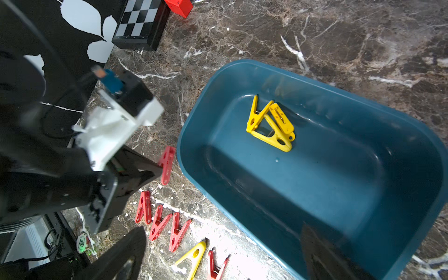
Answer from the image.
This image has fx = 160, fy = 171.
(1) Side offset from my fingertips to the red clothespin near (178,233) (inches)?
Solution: left by 2.8 in
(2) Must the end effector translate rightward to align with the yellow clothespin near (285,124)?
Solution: yes
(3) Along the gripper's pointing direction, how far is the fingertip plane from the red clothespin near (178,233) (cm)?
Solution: 10.5 cm
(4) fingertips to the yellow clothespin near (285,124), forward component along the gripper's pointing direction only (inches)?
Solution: 5.5 in
